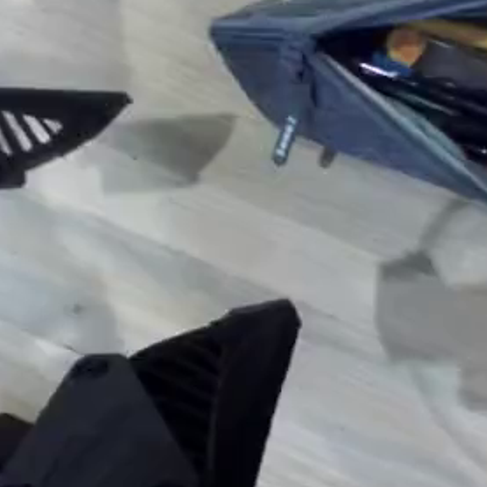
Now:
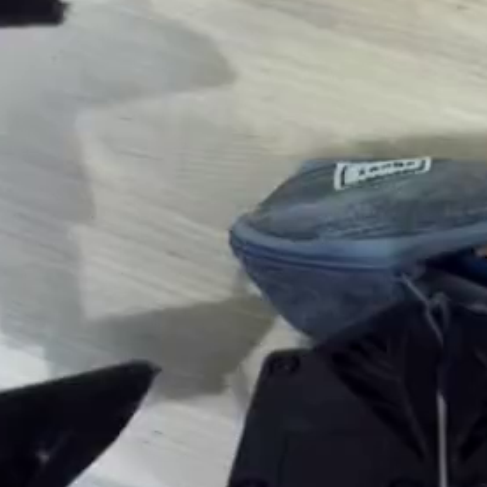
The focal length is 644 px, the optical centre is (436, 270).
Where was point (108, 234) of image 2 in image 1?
[145, 50]
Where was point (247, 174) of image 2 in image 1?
[243, 6]
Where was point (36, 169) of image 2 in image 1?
[99, 1]
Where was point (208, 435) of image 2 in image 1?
[208, 204]
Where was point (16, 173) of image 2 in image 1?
[86, 3]
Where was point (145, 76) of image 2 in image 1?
out of view
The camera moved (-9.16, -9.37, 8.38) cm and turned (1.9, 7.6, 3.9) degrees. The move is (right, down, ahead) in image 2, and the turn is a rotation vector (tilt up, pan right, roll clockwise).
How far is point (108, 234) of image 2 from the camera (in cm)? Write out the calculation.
Match in image 1: (145, 50)
Lens distortion: small
Without the rotation = (145, 50) rotated by (-1.9, -7.6, -3.9) degrees = (24, 83)
Shift in y = 83 - 234 = -151 px
Pixels from centre = 83 - 270 = -187 px
Depth = (focal length · move down - pixels from centre · move ahead) / shift = (644 · (-9.37) - (-187) · 8.38) / (-151) = (-6034.28 - (-1567.06)) / (-151) = -4467.22 / (-151) = 29.6 cm
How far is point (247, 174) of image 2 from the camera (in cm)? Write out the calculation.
Match in image 1: (243, 6)
Lens distortion: small
Without the rotation = (243, 6) rotated by (-1.9, -7.6, -3.9) degrees = (131, 35)
Shift in y = 35 - 174 = -139 px
Pixels from centre = 35 - 270 = -235 px
Depth = (focal length · move down - pixels from centre · move ahead) / shift = (644 · (-9.37) - (-235) · 8.38) / (-139) = (-6034.28 - (-1969.3)) / (-139) = -4064.98 / (-139) = 29.2 cm
